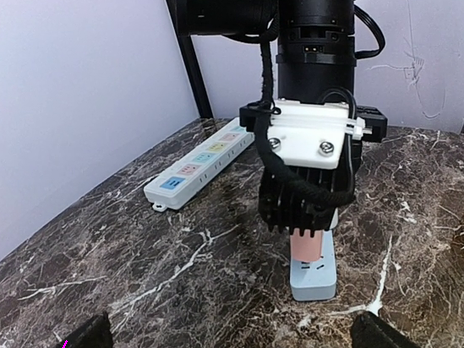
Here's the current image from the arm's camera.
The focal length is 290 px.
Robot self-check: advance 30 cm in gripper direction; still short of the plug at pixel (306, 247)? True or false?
false

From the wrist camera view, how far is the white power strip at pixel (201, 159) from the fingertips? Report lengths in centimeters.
43.8 cm

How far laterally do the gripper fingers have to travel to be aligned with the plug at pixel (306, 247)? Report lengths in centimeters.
right 6.0 cm

